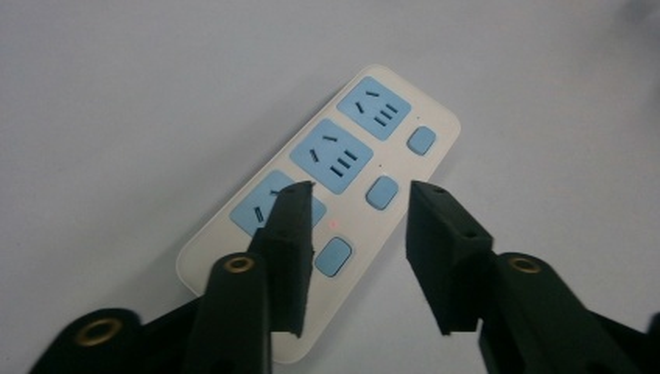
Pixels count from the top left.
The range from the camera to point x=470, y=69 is 260 mm.
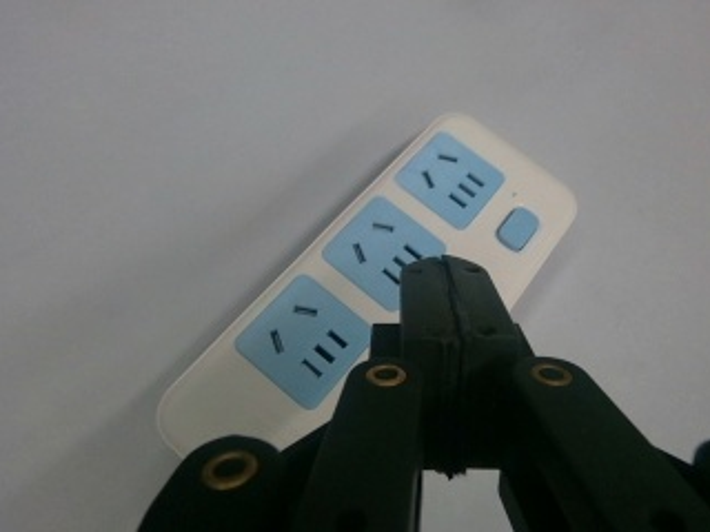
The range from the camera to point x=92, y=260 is 196 mm.
